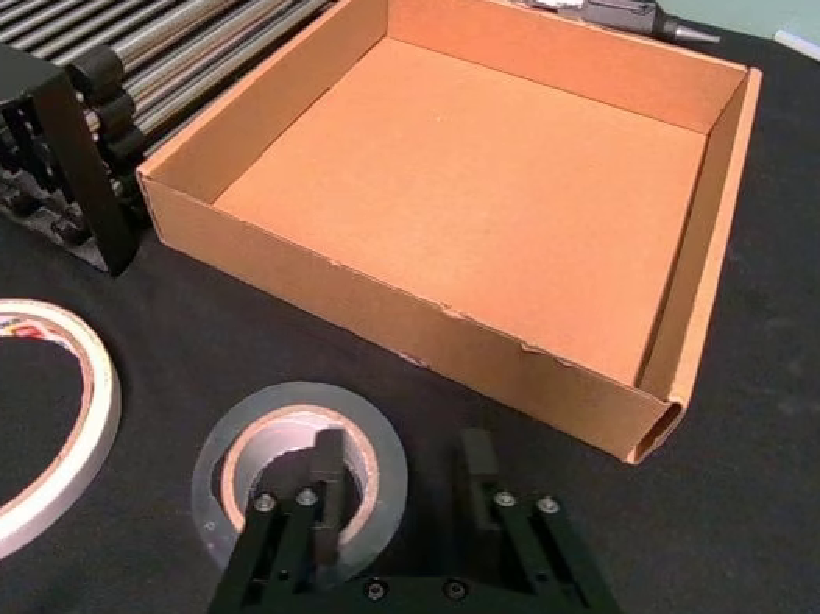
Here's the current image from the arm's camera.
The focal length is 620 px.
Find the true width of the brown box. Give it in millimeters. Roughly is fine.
Around 202 mm, I'd say.
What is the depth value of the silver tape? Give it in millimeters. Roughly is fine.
About 184 mm.
